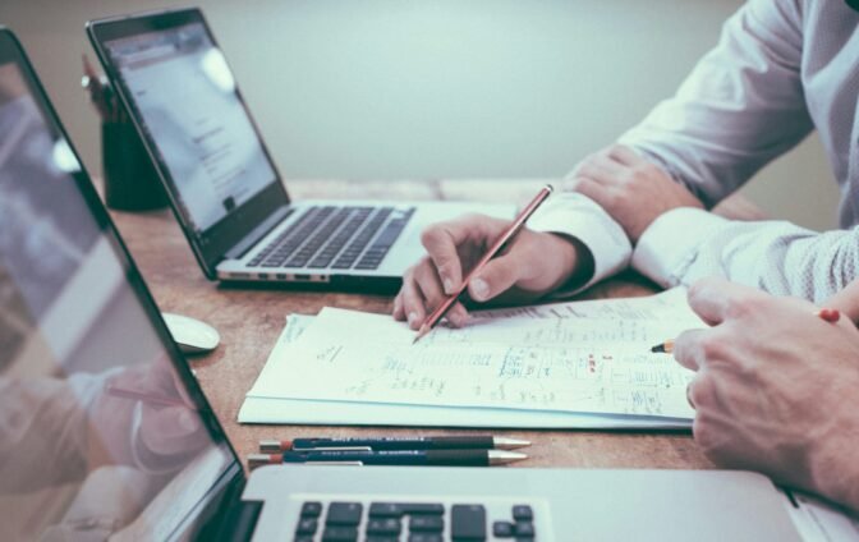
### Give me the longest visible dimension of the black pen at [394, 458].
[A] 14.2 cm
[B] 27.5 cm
A

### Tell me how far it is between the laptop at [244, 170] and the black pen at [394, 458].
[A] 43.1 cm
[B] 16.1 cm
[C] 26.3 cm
A

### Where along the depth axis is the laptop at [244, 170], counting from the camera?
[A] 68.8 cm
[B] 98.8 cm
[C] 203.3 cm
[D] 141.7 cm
B

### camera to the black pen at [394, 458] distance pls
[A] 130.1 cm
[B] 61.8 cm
B

